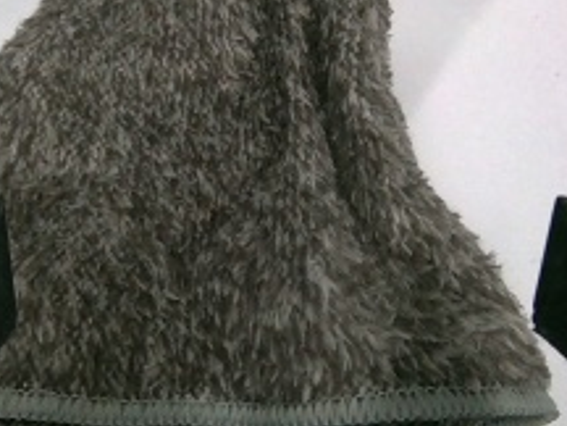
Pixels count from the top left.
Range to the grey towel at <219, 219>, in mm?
about 135 millimeters
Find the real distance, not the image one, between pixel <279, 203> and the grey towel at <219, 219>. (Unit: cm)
about 1.6 centimeters
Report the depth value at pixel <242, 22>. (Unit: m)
about 0.156 meters
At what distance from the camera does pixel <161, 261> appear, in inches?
about 5.1 inches
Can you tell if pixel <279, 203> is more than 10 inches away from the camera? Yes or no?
no
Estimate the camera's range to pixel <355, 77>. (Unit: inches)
about 5.3 inches
